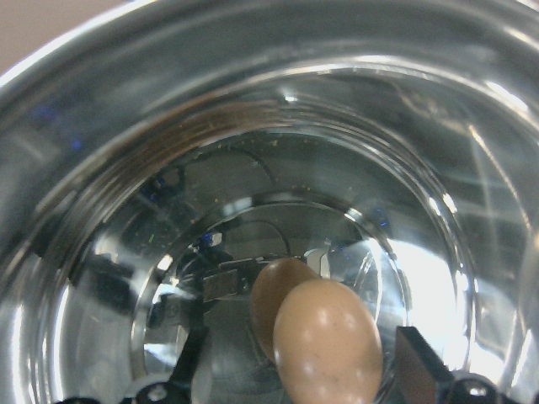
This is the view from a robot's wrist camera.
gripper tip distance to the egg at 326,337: 3 centimeters
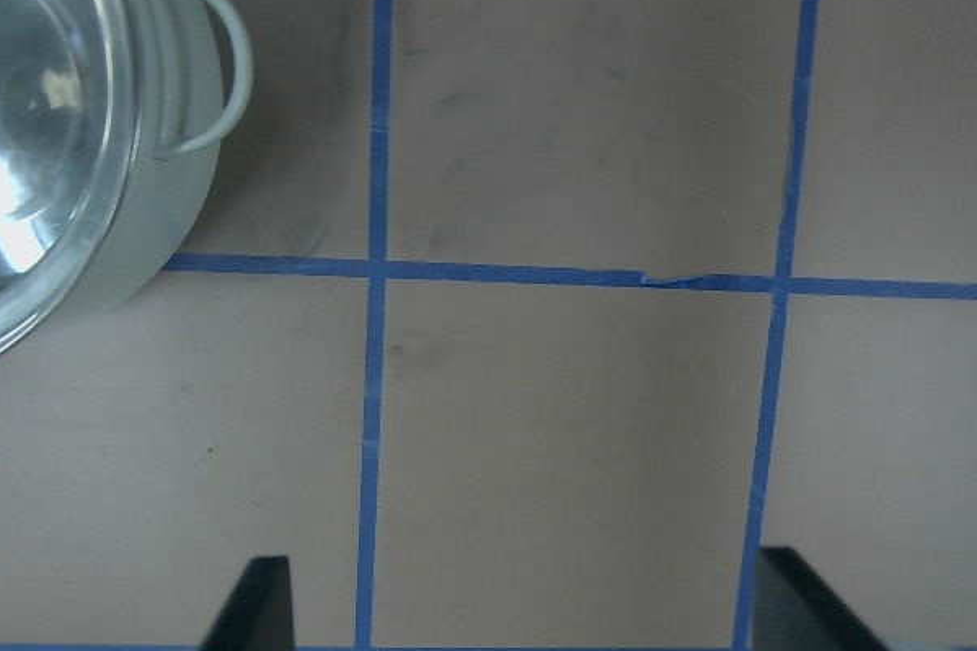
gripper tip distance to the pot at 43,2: 33 centimeters
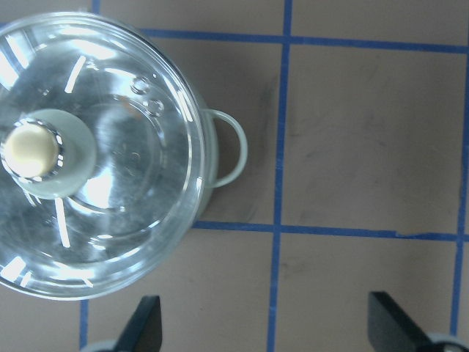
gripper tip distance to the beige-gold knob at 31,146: 20 centimeters
